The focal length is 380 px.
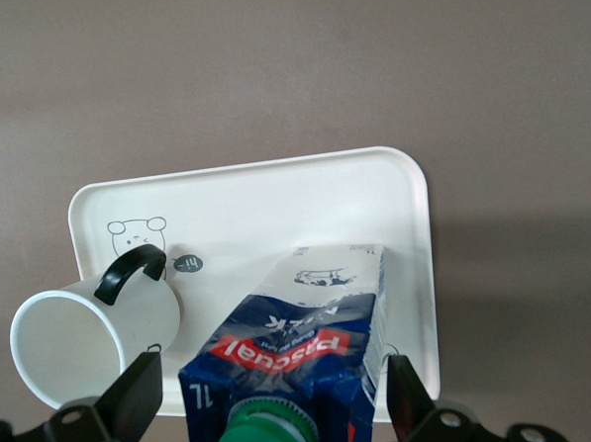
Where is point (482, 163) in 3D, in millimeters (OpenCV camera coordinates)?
(134, -41, 270)

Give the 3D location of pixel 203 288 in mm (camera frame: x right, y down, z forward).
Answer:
(-79, 58, 331)

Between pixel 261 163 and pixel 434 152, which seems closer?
pixel 434 152

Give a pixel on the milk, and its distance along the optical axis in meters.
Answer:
[301, 351], 0.143 meters

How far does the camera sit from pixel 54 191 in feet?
1.156

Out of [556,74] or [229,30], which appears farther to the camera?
[229,30]

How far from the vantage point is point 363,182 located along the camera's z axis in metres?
0.287

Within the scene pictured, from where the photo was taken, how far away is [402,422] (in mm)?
126

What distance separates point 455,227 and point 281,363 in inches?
7.51

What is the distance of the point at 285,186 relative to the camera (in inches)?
11.84

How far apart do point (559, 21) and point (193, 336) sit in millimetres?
365

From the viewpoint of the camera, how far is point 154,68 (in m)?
0.313

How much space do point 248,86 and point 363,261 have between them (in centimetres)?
16.2

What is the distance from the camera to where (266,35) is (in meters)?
0.289

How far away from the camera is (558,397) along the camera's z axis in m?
0.283

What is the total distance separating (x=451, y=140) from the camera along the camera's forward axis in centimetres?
27.2

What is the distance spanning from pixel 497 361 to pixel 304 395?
0.762ft
